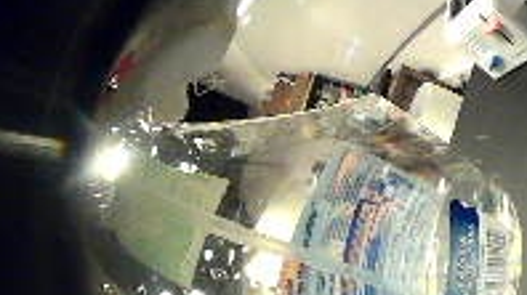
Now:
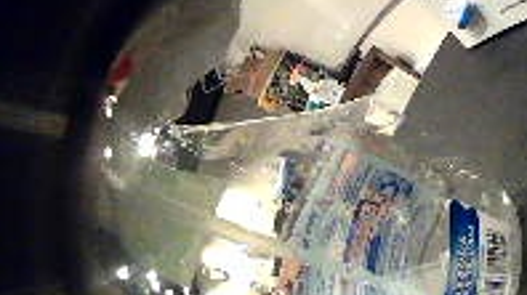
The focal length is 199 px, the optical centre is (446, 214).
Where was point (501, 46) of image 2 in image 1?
[516, 79]
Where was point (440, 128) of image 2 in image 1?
[487, 133]
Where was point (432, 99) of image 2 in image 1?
[477, 114]
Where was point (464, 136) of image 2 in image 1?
[503, 137]
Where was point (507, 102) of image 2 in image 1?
[523, 117]
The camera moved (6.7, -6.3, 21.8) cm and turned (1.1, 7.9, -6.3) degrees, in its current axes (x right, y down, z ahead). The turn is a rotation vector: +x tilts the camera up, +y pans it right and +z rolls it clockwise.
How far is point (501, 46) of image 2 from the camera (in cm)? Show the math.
In image 1: (516, 79)
Lens distortion: too large to triangulate
Depth by eye ≈ 22.9 cm
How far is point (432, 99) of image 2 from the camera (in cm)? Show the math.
In image 1: (477, 114)
Lens distortion: too large to triangulate
Depth by eye ≈ 32.0 cm
